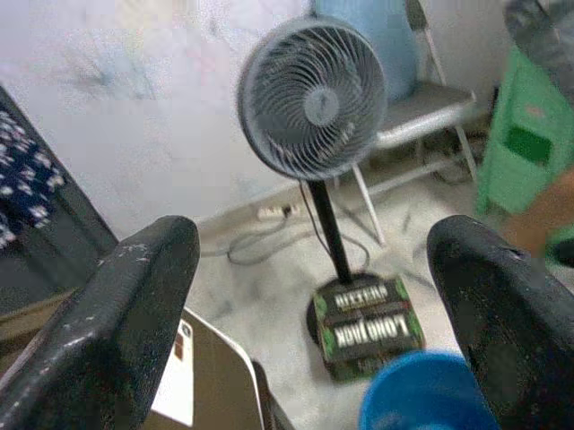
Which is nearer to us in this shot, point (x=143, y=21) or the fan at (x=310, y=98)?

I'd say the fan at (x=310, y=98).

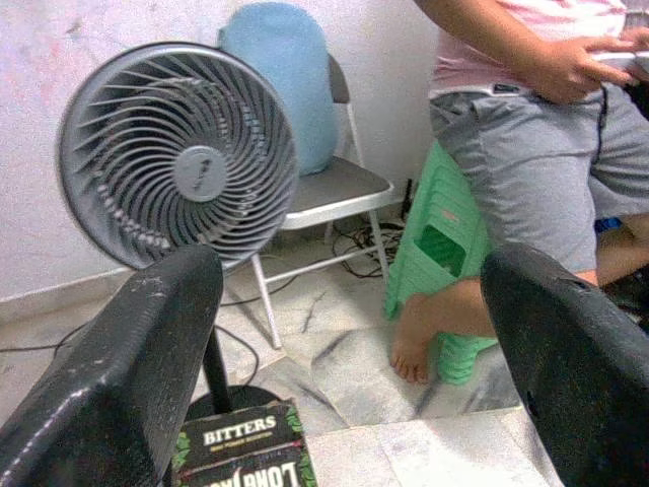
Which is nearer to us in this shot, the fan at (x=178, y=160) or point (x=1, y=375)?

I'd say the fan at (x=178, y=160).

